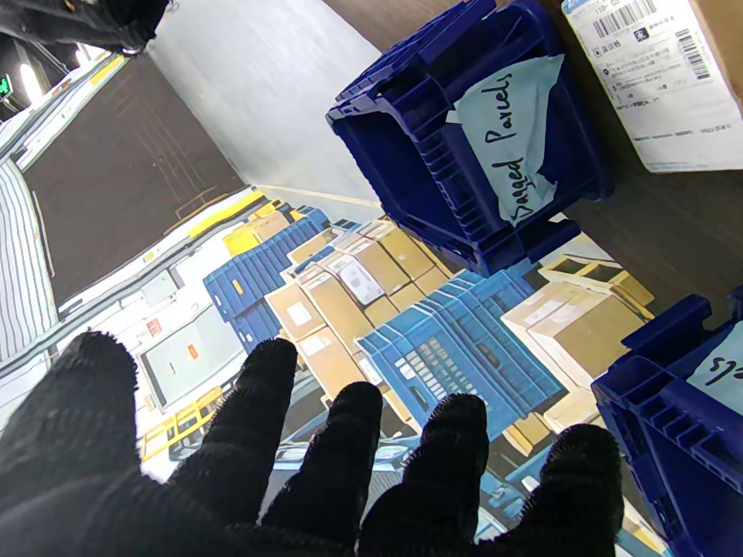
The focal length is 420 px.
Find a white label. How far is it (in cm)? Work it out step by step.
Pixel: (650, 52)
Edge pixels: (615, 107), (714, 57)
Apparent span = √((714 − 615)² + (107 − 57)²) = 111 px
Physical span ≈ 6.3 cm
Depth = focal length × physical span / apparent span = 420 × 6.3 / 111 = 23.8 cm
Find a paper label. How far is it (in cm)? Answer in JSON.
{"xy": [502, 109], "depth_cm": 35.2}
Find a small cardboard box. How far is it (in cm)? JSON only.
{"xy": [296, 312], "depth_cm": 60.8}
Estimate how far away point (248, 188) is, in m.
0.74
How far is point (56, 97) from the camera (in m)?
0.98
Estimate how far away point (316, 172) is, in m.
0.72
